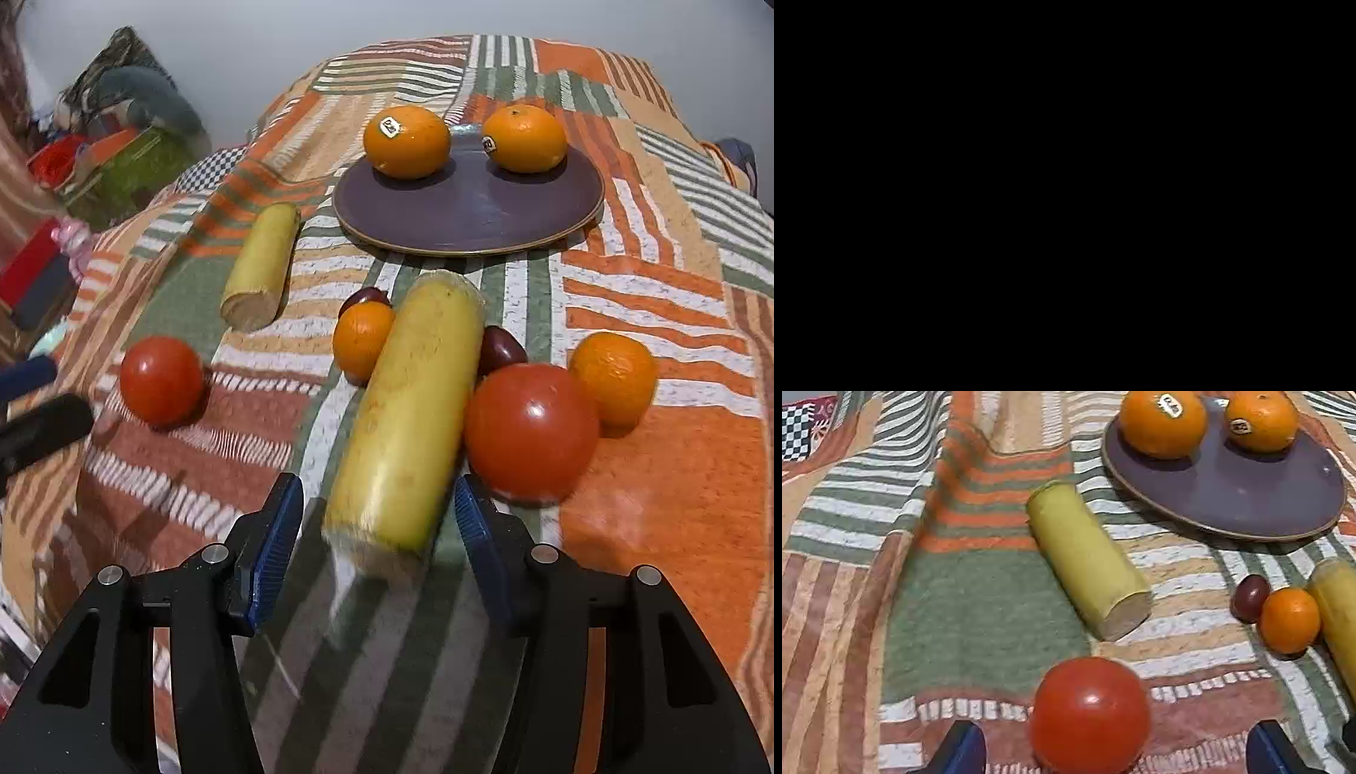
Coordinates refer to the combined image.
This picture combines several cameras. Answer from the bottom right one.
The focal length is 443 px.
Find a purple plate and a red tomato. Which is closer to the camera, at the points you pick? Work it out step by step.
Purple plate: pixel (1255, 494), depth ≈ 30.9 cm
Red tomato: pixel (1090, 721), depth ≈ 15.6 cm
Depths: 15.6 < 30.9
Closer to the camera: red tomato
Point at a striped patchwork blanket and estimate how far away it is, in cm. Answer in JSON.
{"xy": [973, 551], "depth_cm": 25.5}
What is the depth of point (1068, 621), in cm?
22.9
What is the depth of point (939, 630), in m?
0.216
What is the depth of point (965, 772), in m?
0.094
